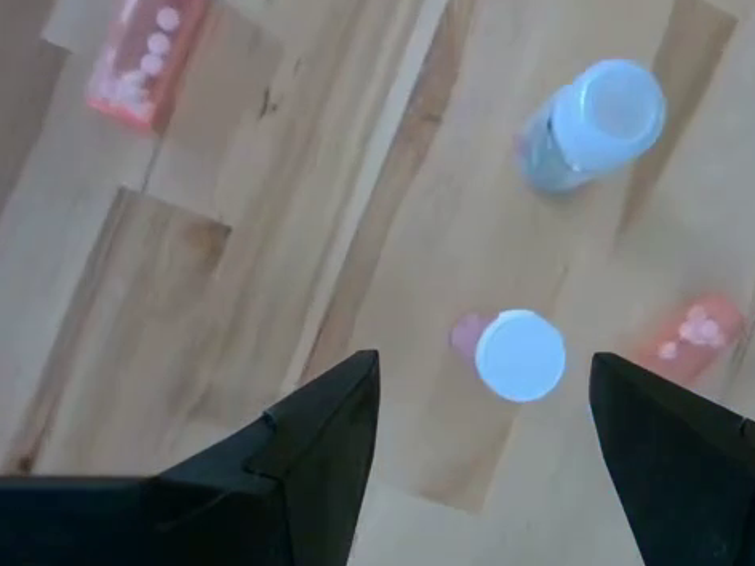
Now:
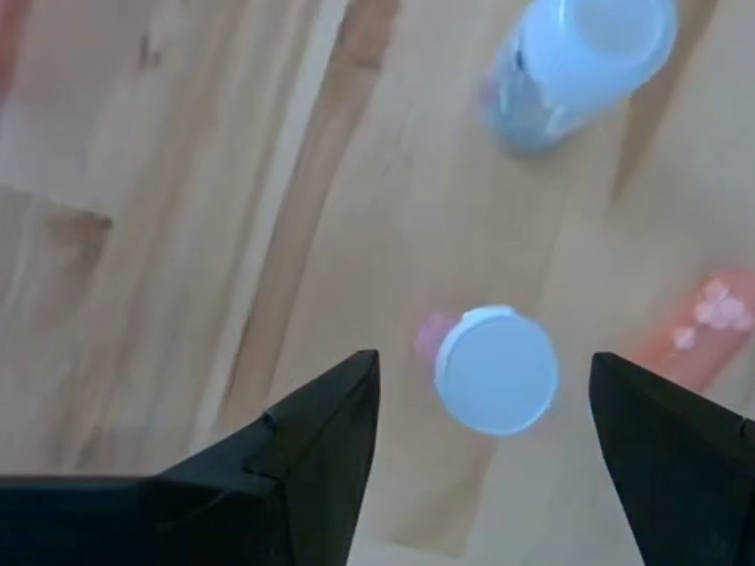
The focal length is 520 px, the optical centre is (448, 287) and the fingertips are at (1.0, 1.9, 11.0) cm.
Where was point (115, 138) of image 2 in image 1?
[240, 166]
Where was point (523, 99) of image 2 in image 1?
[549, 157]
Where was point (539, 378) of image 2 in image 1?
[552, 364]
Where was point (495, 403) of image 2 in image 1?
[517, 380]
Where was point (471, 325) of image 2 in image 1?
[501, 324]
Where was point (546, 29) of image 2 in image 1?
[570, 109]
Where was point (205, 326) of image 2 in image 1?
[294, 314]
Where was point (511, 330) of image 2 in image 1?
[532, 329]
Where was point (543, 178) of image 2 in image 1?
[562, 215]
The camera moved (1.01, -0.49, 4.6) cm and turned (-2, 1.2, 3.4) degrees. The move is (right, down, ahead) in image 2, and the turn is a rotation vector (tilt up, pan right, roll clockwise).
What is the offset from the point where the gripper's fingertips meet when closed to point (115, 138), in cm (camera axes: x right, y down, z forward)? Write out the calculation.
Match in image 1: (240, 166)
Lens distortion: small
With the camera's turn undone = (240, 166) rotated by (2, -1.2, -3.4) degrees = (218, 159)
Disparity in x = 218 − 115 = 103 px
Pixels from centre = 218 − 448 = -230 px
Depth = (focal length × move right − pixels from centre × move ahead) / disparity = (520 × 1.01 − (-230) × 4.6) / 103 = (525.2 − (-1058)) / 103 = 1583.2 / 103 = 15.4 cm
Right of the camera ≈ -10.0 cm
Down from the camera ≈ -4.5 cm
From the fingertips = (right, down, depth) − fingertips = (-10.0, -4.5, 15.4) − (1.0, 1.9, 11.0) = (-11.0, -6.4, 4.4) cm
Between the fingers? no
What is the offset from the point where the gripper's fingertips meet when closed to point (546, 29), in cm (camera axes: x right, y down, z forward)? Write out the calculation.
Match in image 1: (570, 109)
Lens distortion: small
With the camera's turn undone = (570, 109) rotated by (2, -1.2, -3.4) degrees = (549, 83)
Disparity in y = 83 − 29 = 54 px
Pixels from centre = 83 − 287 = -204 px
Depth = (focal length × move down − pixels from centre × move ahead) / disparity = (520 × (-0.49) − (-204) × 4.6) / 54 = (-254.8 − (-938.4)) / 54 = 683.6 / 54 = 12.7 cm
Right of the camera = (x − centre x) × depth / focal length = (546 − 448) × 12.7 / 520 = 2.4 cm
Down from the camera = (y − centre y) × depth / focal length = (29 − 287) × 12.7 / 520 = -6.3 cm
From the fingertips = (right, down, depth) − fingertips = (2.4, -6.3, 12.7) − (1.0, 1.9, 11.0) = (1.4, -8.2, 1.7) cm
Between the fingers? no
